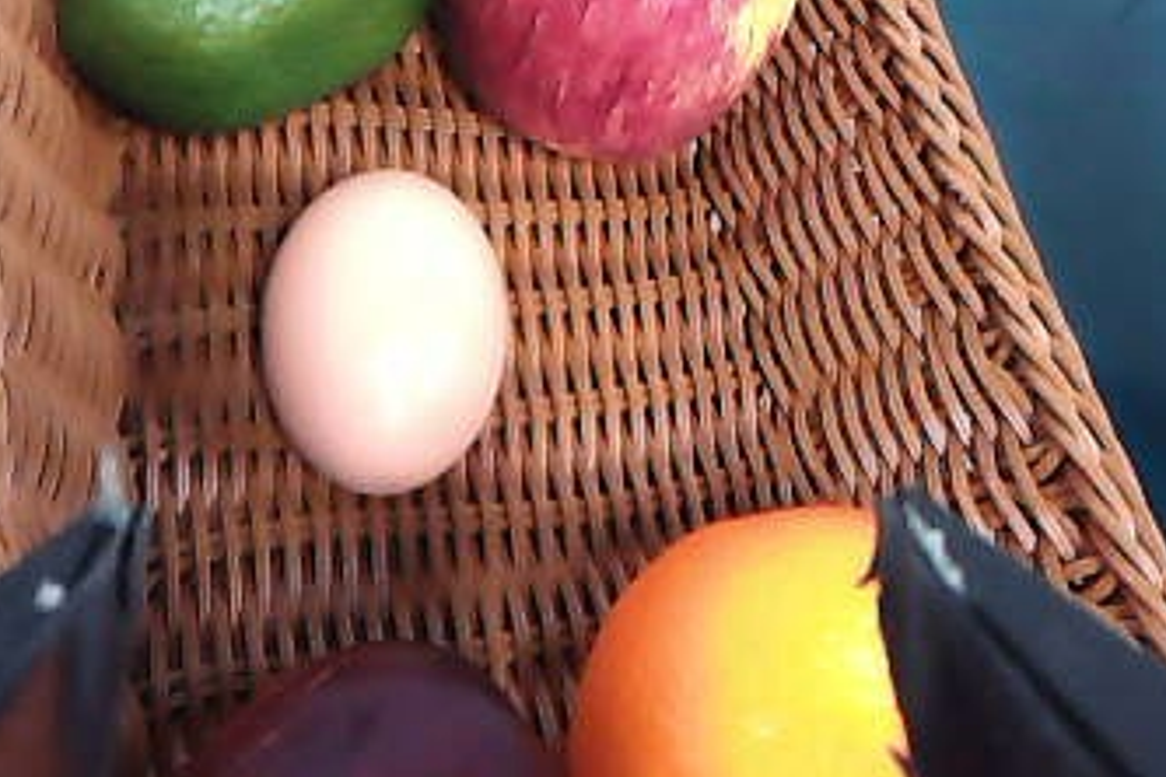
Operator: Ignore everything else; how wide is the egg? Roughly is fine.
Robot: Approximately 42 mm.
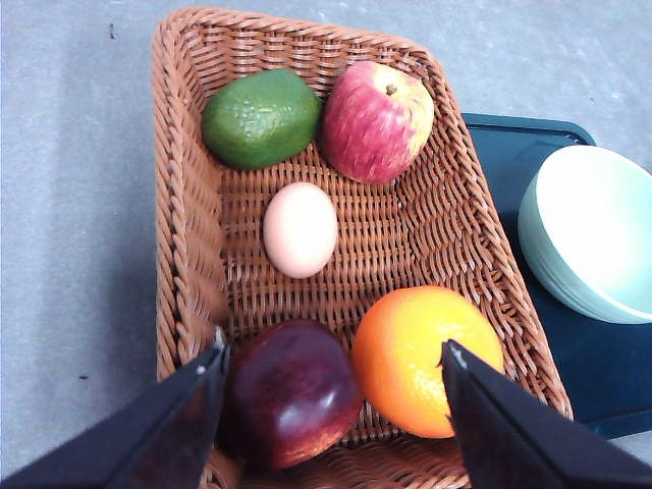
Operator: Ignore everything else; how wide is the green avocado-like fruit? Roughly is fine.
Robot: Approximately 75 mm.
